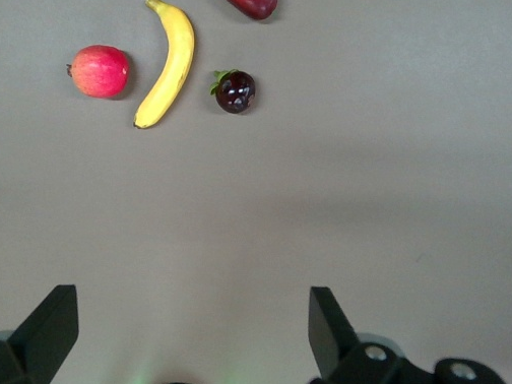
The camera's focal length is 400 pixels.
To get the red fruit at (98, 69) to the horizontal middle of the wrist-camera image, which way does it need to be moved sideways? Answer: right
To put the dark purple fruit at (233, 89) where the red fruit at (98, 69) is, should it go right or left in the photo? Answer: left
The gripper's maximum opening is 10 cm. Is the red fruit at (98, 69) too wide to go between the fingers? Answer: no
